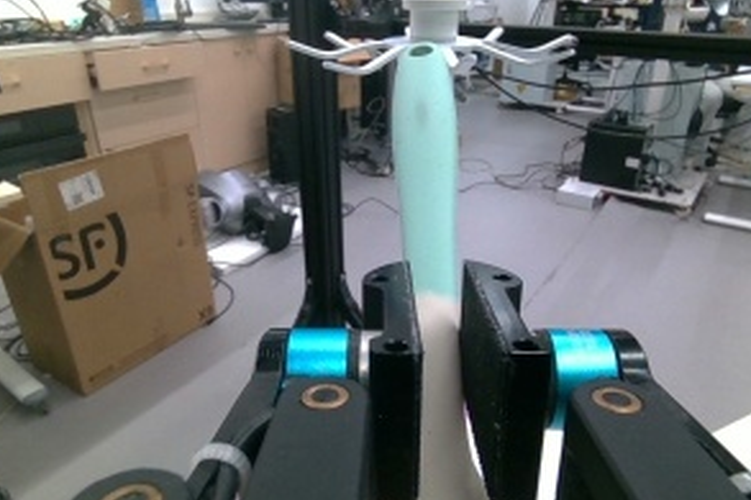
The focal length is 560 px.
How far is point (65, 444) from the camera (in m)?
1.426
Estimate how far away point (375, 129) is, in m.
3.980
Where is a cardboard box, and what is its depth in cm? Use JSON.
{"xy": [103, 270], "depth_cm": 154.9}
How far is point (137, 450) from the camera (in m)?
1.410
